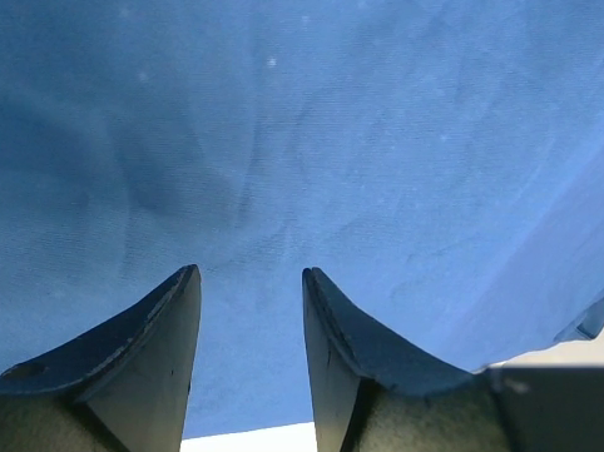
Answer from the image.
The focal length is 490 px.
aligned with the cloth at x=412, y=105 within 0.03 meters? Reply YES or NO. NO
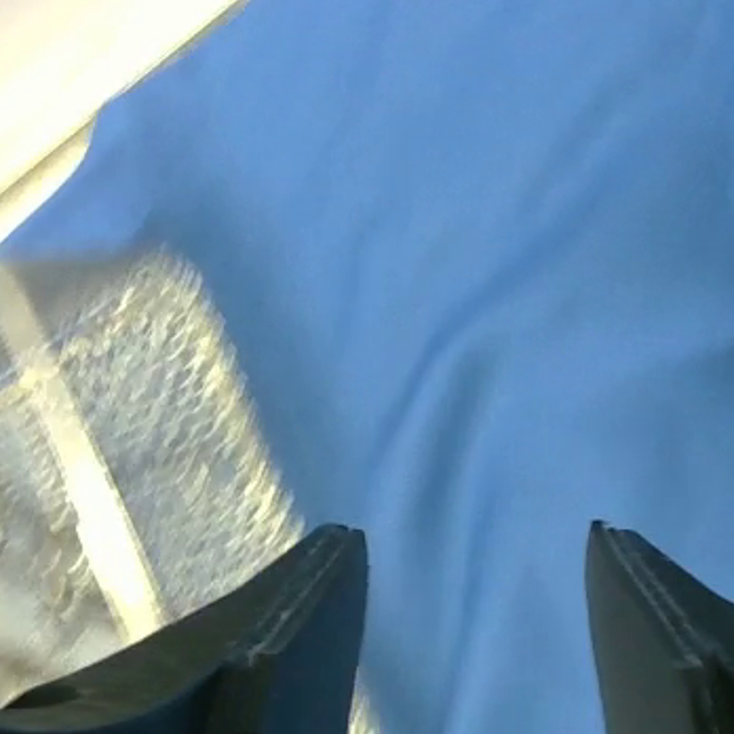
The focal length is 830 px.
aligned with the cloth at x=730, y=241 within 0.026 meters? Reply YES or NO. NO
